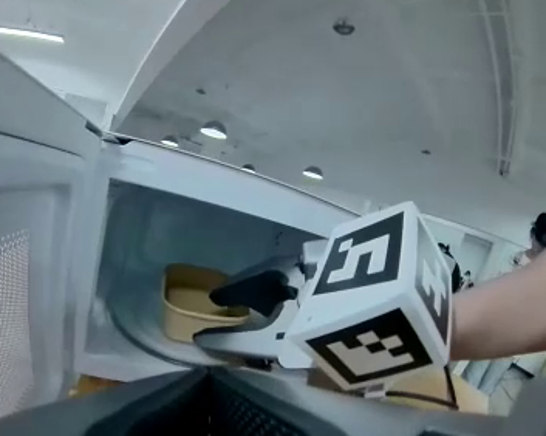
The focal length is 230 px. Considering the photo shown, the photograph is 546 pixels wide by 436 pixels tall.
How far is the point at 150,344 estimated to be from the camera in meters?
0.199

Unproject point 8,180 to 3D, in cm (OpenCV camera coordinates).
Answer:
(-8.7, -1.7, 4.7)

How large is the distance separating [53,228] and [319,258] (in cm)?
17.2

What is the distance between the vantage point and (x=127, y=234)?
1.179 ft

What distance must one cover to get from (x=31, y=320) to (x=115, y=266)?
0.884 ft

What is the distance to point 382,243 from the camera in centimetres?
12.6

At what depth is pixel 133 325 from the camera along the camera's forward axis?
0.710 feet

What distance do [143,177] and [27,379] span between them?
16.7 centimetres

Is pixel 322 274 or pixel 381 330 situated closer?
pixel 381 330

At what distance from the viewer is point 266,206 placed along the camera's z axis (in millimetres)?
205

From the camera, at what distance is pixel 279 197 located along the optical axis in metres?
0.208

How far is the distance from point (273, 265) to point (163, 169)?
13.0 centimetres

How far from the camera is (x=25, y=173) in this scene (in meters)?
0.056

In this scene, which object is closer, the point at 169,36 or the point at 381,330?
the point at 381,330

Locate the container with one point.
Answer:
[189,294]

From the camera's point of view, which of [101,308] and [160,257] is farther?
[160,257]

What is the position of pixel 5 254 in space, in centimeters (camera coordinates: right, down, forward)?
(-10.9, 1.2, 5.5)

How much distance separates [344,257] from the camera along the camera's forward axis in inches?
5.52
